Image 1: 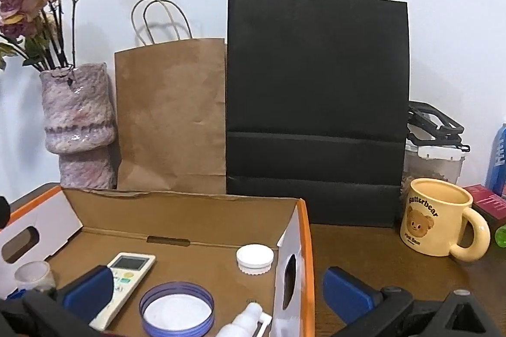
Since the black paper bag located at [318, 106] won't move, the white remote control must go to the right in the image to meet it.
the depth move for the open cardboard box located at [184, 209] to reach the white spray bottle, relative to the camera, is closer
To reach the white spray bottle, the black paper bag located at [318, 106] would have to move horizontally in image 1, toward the left.
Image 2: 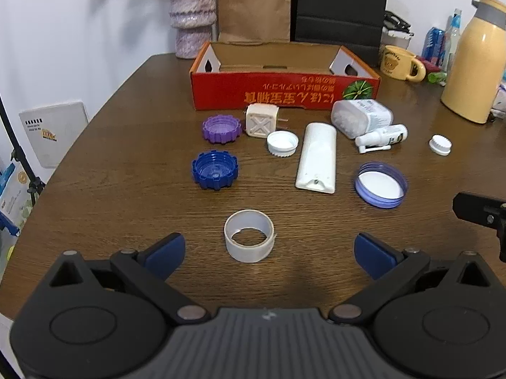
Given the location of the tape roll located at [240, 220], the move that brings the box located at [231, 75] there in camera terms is 0.03m to the right, 0.20m down and 0.15m back.
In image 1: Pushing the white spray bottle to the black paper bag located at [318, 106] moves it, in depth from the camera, farther
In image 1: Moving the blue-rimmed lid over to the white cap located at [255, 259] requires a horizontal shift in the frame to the right.
